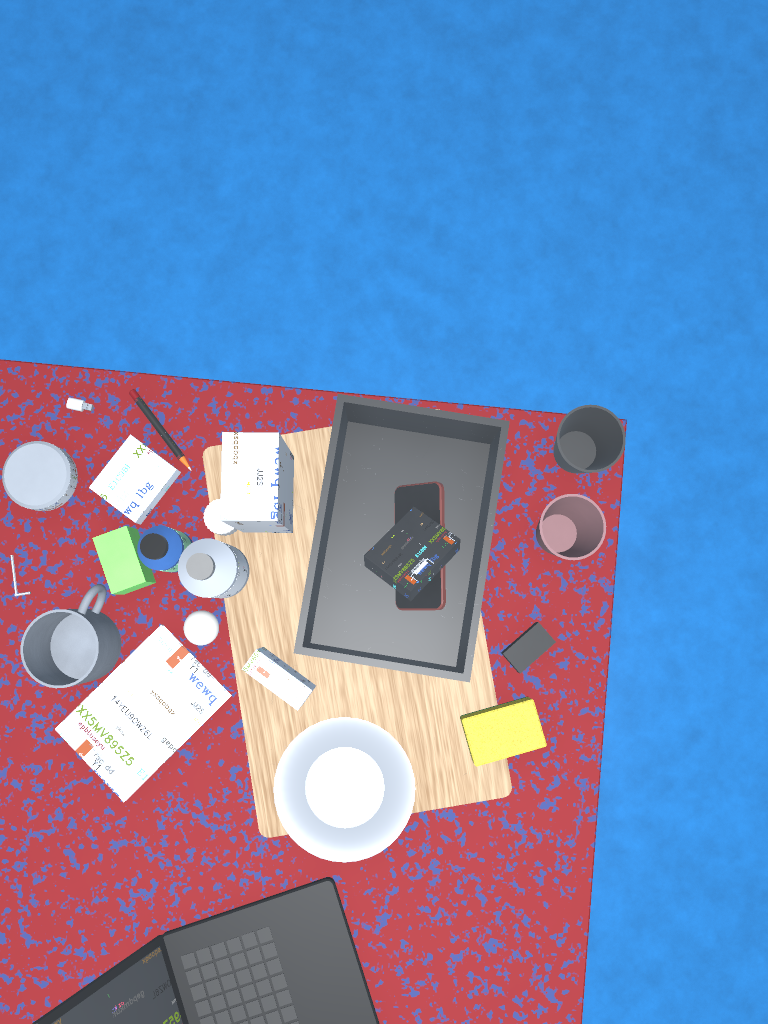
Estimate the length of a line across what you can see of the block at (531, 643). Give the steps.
True size ≈ 6.0 cm
Endpoints: (510, 663), (546, 631)
Size in the image = √((546 − 510)² + (663 − 631)²) = 48 px
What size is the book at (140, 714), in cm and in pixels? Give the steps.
True size ≈ 18.1 cm
Endpoints: (89, 765), (196, 660)
Size in the image = √((196 − 89)² + (765 − 660)²) = 150 px
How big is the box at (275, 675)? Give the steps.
True size ≈ 8.0 cm
Endpoints: (251, 657), (306, 697)
Size in the image = √((306 − 251)² + (697 − 657)²) = 68 px
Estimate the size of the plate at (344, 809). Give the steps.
True size ≈ 17.1 cm
Endpoints: (344, 717), (344, 861)
Size in the image = 861 − 717 = 144 px
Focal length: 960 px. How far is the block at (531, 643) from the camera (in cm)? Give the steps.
Depth = focal length × true size / size in the image = 960 × 6.0 / 48 = 120.0 cm
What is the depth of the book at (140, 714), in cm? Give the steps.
Depth = focal length × true size / size in the image = 960 × 18.1 / 150 = 115.8 cm
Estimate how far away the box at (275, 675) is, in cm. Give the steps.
Depth = focal length × true size / size in the image = 960 × 8.0 / 68 = 112.9 cm
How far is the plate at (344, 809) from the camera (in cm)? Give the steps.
Depth = focal length × true size / size in the image = 960 × 17.1 / 144 = 114.0 cm
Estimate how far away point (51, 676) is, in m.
1.14
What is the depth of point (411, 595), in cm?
106.6
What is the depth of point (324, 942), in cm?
114.8
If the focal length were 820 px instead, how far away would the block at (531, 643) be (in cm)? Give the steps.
Depth = focal length × true size / size in the image = 820 × 6.0 / 48 = 102.5 cm
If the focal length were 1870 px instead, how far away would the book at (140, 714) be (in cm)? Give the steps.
Depth = focal length × true size / size in the image = 1870 × 18.1 / 150 = 225.6 cm
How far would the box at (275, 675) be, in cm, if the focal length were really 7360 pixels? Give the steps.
Depth = focal length × true size / size in the image = 7360 × 8.0 / 68 = 865.9 cm
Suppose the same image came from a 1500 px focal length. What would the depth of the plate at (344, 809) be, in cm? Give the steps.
Depth = focal length × true size / size in the image = 1500 × 17.1 / 144 = 178.1 cm
